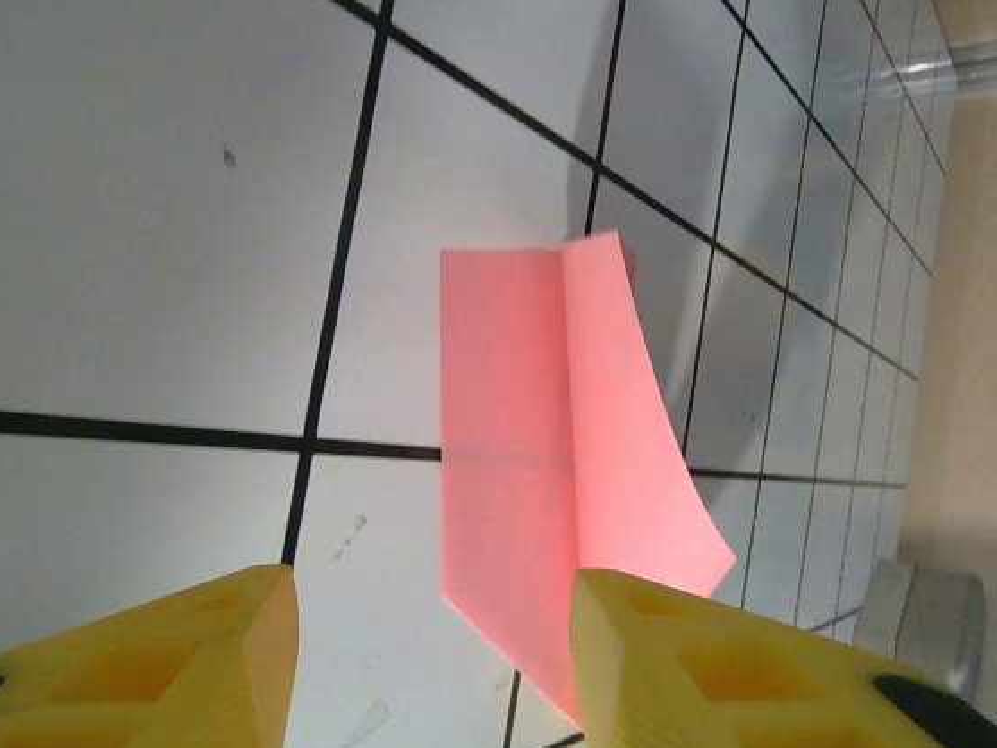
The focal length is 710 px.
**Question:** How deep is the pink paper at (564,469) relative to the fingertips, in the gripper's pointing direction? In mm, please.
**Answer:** The pink paper: 123 mm.

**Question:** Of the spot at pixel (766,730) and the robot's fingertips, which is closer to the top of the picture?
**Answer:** The robot's fingertips are closer to the top edge than the spot at pixel (766,730).

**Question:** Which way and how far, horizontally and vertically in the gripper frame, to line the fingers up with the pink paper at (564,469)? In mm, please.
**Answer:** It's 45 mm to the right and 69 mm down in the gripper's frame.

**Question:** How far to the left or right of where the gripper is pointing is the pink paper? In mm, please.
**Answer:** Probably 45 mm to the right.

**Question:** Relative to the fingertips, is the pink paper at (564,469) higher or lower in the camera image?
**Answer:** In the camera image, the pink paper at (564,469) appears higher than the fingertips.

